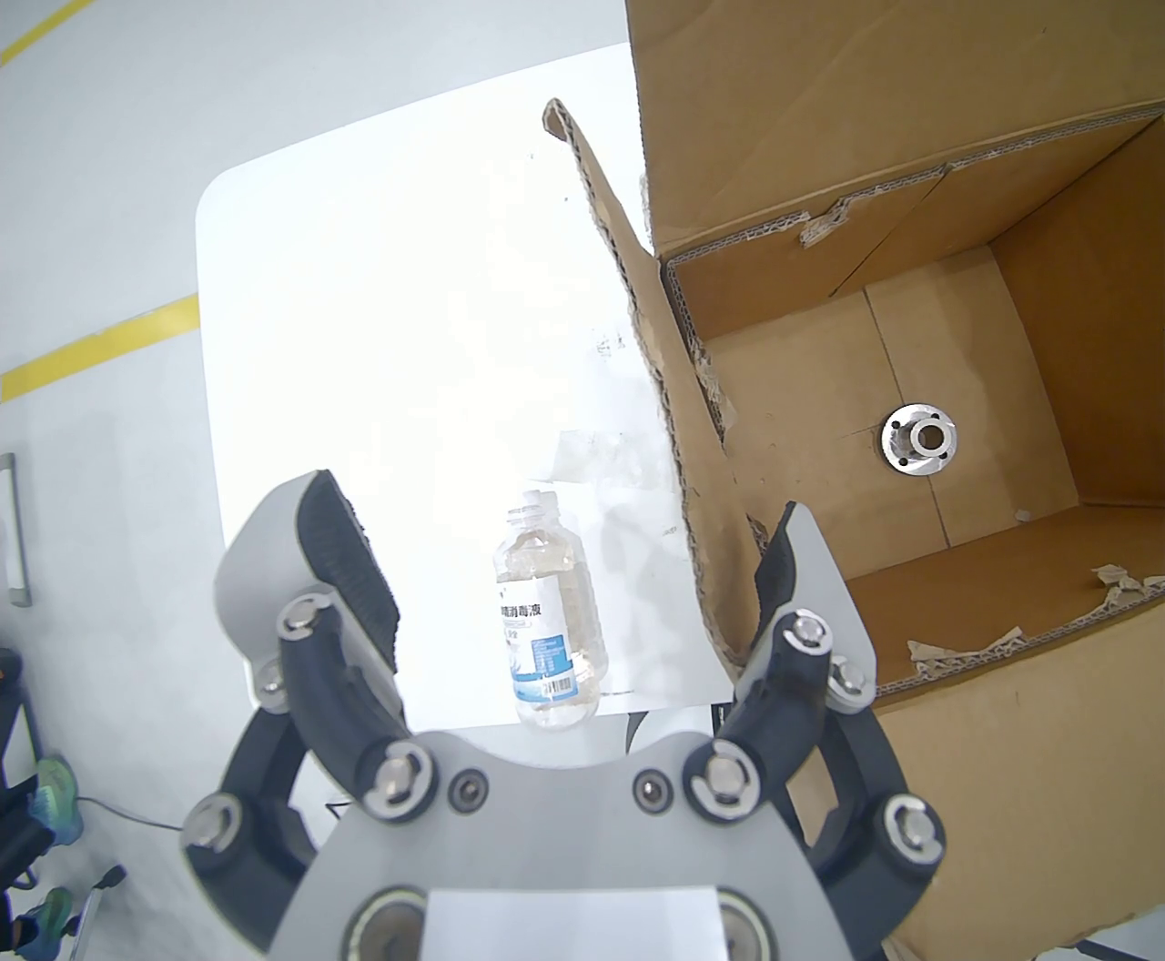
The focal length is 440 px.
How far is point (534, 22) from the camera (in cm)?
100.6
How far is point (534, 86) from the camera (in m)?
0.382
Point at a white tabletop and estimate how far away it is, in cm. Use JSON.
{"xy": [363, 319], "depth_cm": 40.3}
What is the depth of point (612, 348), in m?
0.373
